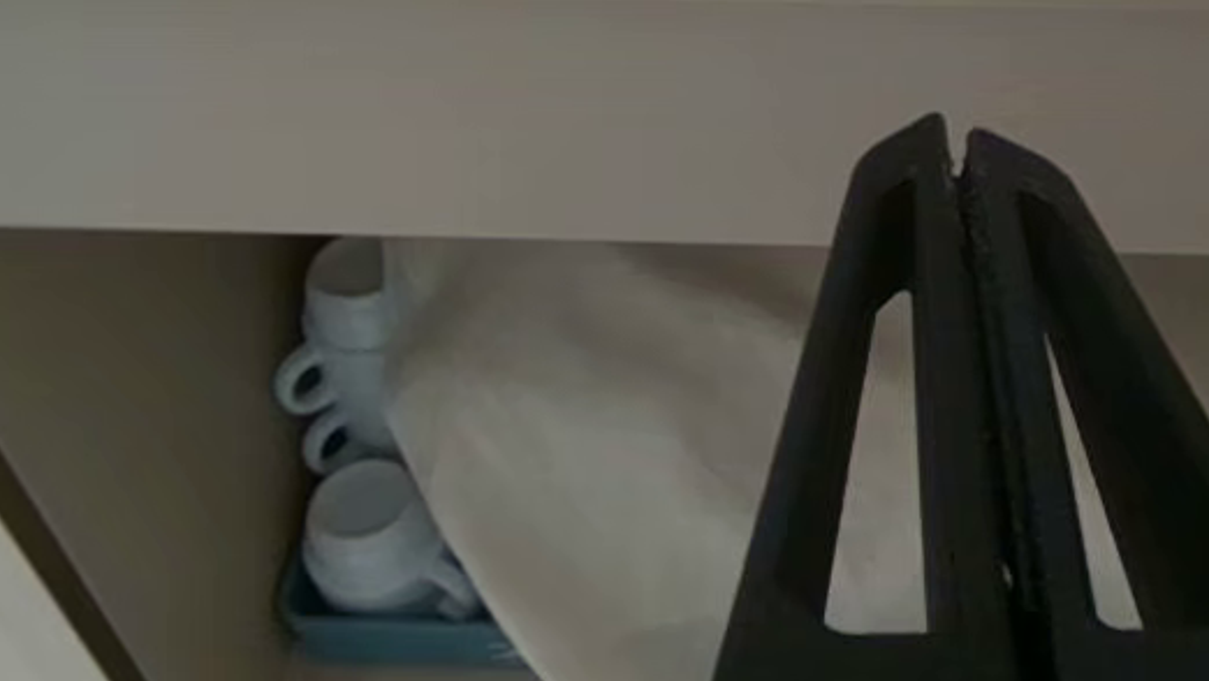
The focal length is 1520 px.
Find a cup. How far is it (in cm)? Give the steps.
Position in the image: (376, 554)
Opposite edges: (328, 471), (408, 612)
Size in pixels = √((408 - 328)² + (612 - 471)²) = 162 px
Actual size ≈ 8.2 cm
Depth = focal length · actual size / size in pixels = 1520 · 8.2 / 162 = 76.9 cm
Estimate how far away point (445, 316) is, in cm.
71.6
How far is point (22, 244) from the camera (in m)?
0.547
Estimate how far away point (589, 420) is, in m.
0.692
